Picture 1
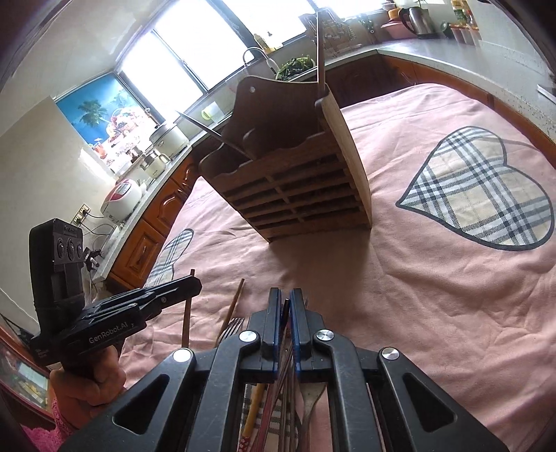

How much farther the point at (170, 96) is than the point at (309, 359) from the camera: 165.0 cm.
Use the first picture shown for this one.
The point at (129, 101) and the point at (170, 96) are 50.4 cm apart.
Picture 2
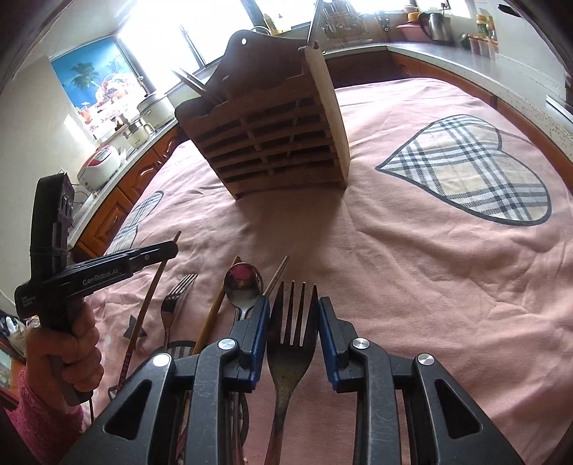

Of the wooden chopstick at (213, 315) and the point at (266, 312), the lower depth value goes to the point at (266, 312).
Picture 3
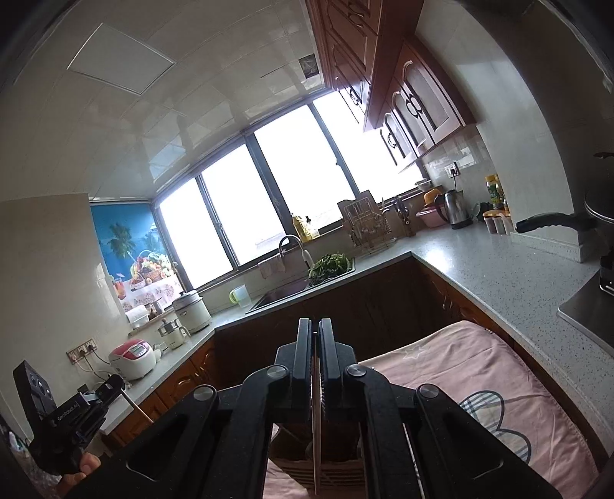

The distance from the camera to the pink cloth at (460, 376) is 36.8 cm.
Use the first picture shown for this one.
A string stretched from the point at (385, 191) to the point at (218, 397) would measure 25.3 cm.
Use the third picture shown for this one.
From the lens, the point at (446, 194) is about 119.1 cm away.
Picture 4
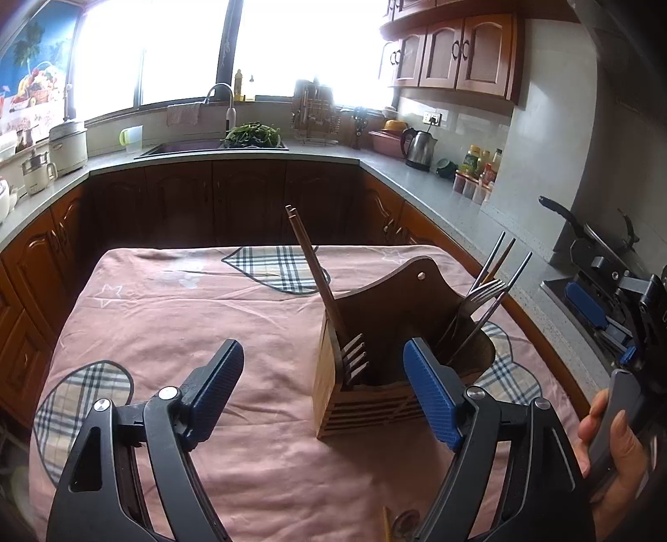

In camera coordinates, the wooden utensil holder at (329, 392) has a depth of 17.2 cm.
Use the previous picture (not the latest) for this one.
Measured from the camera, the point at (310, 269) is 175.9 cm away.
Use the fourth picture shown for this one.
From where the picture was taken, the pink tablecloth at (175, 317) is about 32.8 cm away.
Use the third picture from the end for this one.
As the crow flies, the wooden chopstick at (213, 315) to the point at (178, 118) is 19.7 cm.
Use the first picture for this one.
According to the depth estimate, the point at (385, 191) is 23.1 cm from the camera.
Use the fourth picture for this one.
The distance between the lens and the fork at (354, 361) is 16.3 cm.
